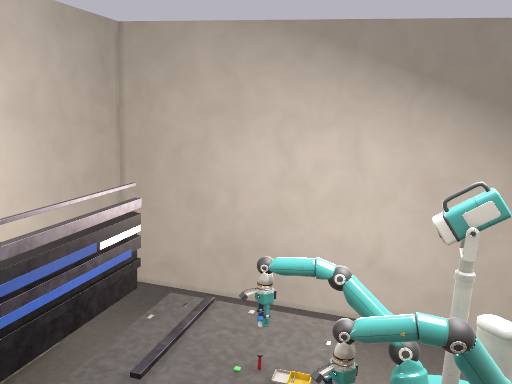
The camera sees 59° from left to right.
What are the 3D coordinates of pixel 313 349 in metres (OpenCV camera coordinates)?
(0.278, 0.762, 2.174)

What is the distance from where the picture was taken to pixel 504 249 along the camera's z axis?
378.0 centimetres

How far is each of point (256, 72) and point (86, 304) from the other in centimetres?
260.6

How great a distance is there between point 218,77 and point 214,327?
261.9 cm

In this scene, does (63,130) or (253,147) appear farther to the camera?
(253,147)

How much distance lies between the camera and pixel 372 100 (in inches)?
152.89

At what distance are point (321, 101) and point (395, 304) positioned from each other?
1.973 metres

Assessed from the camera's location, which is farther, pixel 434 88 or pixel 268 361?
pixel 434 88

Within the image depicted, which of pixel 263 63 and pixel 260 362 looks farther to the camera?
pixel 263 63

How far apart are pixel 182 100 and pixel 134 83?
552mm

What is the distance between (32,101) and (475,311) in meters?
4.083

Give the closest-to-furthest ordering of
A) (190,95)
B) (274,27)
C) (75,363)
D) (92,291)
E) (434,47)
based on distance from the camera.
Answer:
(92,291), (75,363), (434,47), (274,27), (190,95)

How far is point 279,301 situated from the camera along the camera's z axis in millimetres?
4461

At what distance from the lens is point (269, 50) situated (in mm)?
4068

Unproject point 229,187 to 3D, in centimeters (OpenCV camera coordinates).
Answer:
(-26.0, -4.4, 440.8)

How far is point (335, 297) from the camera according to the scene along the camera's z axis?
4.284 m

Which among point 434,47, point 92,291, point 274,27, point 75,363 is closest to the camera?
point 92,291

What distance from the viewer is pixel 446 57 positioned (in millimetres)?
3661

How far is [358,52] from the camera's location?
151.58 inches

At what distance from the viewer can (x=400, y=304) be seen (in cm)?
411.5

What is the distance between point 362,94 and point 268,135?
92.0 cm

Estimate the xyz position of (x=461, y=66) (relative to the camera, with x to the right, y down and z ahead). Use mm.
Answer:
(1665, -1017, 3640)

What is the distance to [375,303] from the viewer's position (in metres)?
1.623
